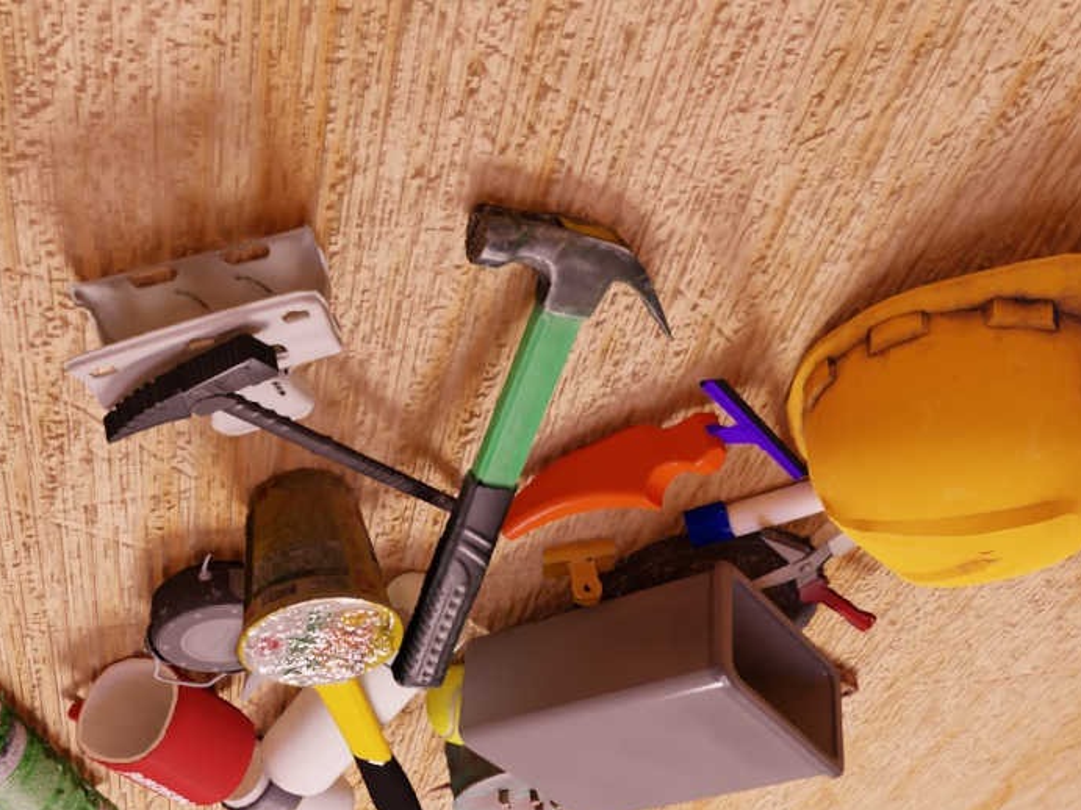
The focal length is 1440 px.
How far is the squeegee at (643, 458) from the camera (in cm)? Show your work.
Edges: (505, 516), (821, 506)
True size across the view ~ 19.9 cm
Size in the image = sqrt((821 - 505)**2 + (516 - 506)**2) = 316 px
Distance from the camera = focal length * true size / size in the image = 1440 * 19.9 / 316 = 90.7 cm
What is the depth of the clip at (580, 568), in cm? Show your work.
Edges: (542, 556), (618, 556)
True size across the view ~ 5.3 cm
Size in the image = 618 - 542 = 76 px
Distance from the camera = focal length * true size / size in the image = 1440 * 5.3 / 76 = 100.4 cm
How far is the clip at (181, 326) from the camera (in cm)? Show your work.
Edges: (64, 368), (331, 303)
True size across the view ~ 14.0 cm
Size in the image = sqrt((331 - 64)**2 + (368 - 303)**2) = 275 px
Distance from the camera = focal length * true size / size in the image = 1440 * 14.0 / 275 = 73.3 cm
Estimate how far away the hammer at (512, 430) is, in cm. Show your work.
Edges: (512, 207), (426, 687)
True size across the view ~ 28.2 cm
Size in the image = sqrt((512 - 426)**2 + (687 - 207)**2) = 488 px
Distance from the camera = focal length * true size / size in the image = 1440 * 28.2 / 488 = 83.2 cm
